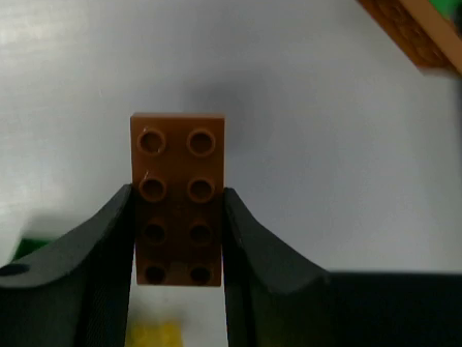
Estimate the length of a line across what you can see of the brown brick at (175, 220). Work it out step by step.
Physical size ≈ 6.1 cm
Edge pixels: (175, 285), (177, 115)
Apparent size = sqrt((177 - 175)^2 + (285 - 115)^2) = 170 px
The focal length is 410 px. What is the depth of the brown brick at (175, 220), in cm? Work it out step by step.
Distance from the camera = focal length * physical size / apparent size = 410 * 6.1 / 170 = 14.7 cm
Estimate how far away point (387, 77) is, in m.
0.221
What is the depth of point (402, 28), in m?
0.202
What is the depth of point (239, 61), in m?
0.203
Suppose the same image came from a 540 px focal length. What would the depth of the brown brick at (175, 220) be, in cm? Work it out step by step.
Distance from the camera = focal length * physical size / apparent size = 540 * 6.1 / 170 = 19.4 cm
